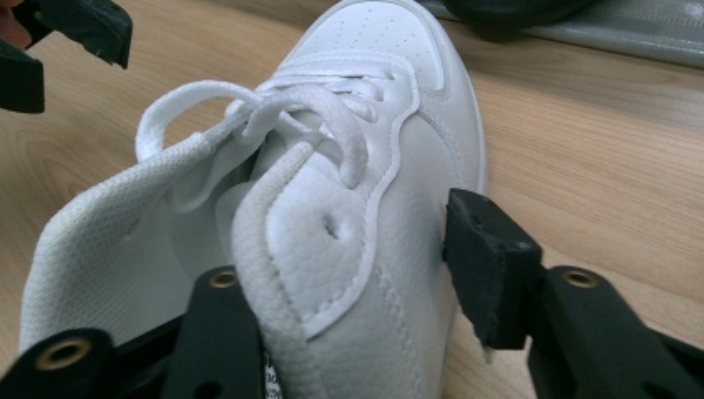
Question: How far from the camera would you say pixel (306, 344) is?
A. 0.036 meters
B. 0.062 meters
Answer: B. 0.062 meters

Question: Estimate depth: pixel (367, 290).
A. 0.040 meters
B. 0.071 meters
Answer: B. 0.071 meters

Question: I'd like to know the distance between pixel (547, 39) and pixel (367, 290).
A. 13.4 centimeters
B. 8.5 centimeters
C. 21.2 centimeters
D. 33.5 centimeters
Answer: C. 21.2 centimeters

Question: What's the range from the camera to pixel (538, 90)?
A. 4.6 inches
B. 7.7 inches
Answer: B. 7.7 inches

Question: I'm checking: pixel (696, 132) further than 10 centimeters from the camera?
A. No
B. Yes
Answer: B. Yes

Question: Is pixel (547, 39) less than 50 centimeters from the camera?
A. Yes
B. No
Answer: A. Yes

